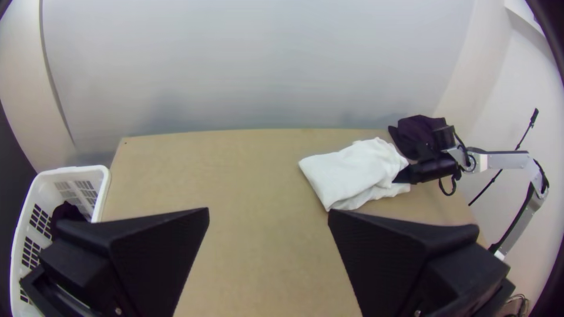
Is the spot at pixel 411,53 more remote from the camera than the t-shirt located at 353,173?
yes
